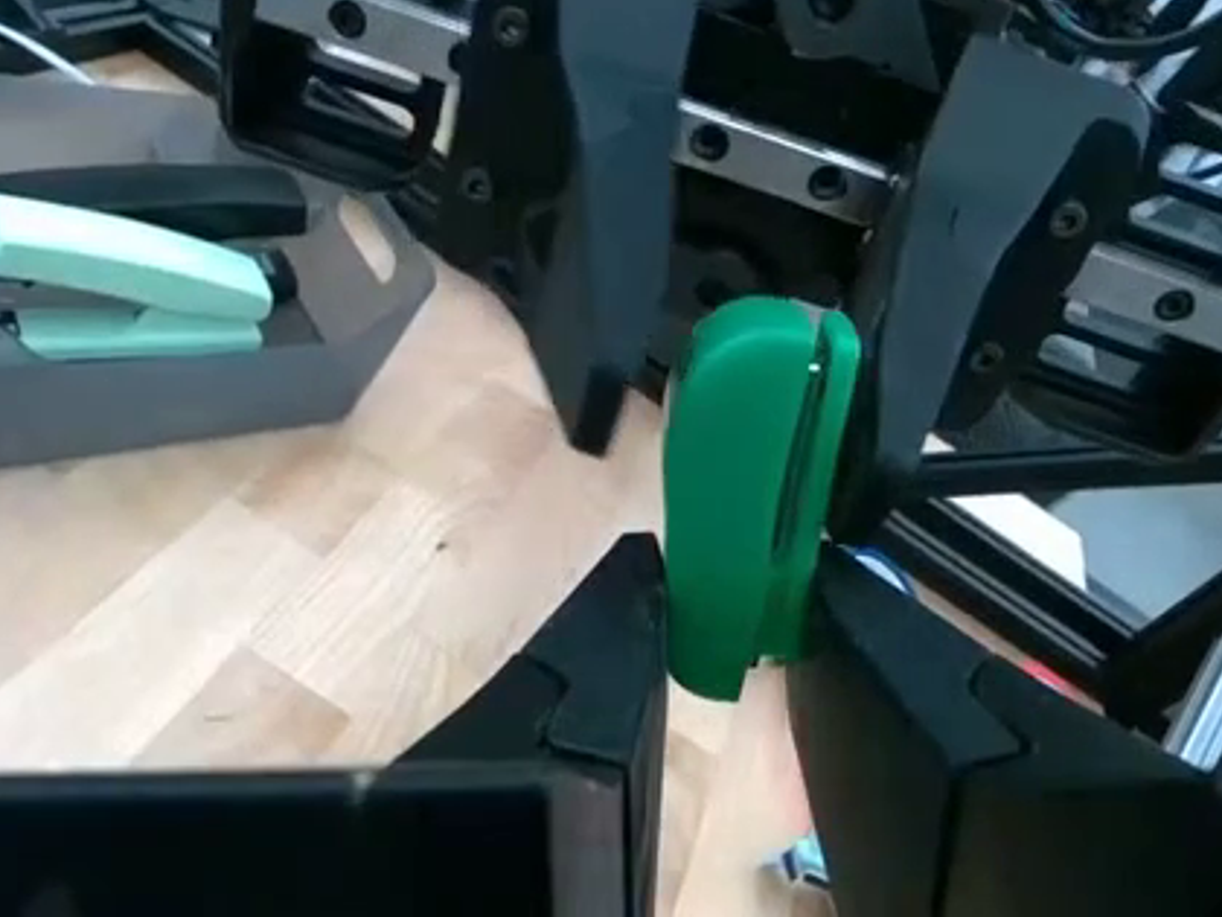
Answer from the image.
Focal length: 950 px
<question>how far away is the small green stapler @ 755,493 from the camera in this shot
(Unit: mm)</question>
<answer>The depth of the small green stapler @ 755,493 is 90 mm.</answer>
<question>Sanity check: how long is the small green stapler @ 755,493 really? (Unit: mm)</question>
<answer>Taking its longest dimension, the small green stapler @ 755,493 measures about 41 mm.</answer>
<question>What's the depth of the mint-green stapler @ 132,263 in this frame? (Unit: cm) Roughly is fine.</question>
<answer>The depth of the mint-green stapler @ 132,263 is 36 cm.</answer>
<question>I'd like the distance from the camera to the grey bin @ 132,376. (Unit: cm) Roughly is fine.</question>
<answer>From where the picture was taken, the grey bin @ 132,376 is about 34 cm away.</answer>
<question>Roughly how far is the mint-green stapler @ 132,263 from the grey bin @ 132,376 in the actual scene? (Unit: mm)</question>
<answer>Measured point to point, the mint-green stapler @ 132,263 and the grey bin @ 132,376 are 54 mm apart.</answer>
